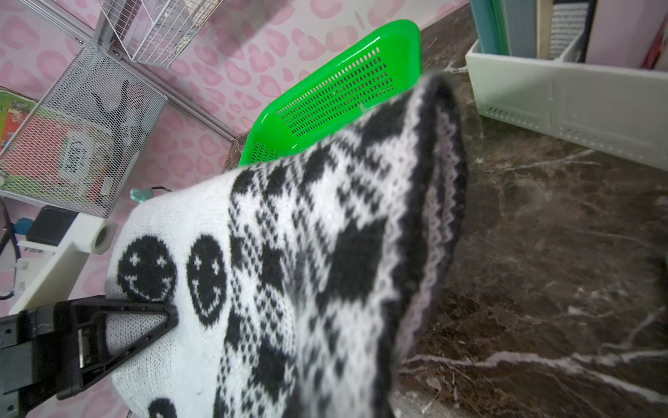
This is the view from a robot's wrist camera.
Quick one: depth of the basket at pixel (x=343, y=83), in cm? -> Maybe 41.2 cm.
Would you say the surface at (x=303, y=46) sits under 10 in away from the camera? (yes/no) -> no
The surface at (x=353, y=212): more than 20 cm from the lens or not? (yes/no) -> no
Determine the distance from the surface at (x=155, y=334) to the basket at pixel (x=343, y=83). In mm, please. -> Around 417 mm.
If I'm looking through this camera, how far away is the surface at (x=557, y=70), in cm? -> It's about 19.0 cm away.
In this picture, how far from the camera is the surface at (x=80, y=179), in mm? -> That's 531 mm.
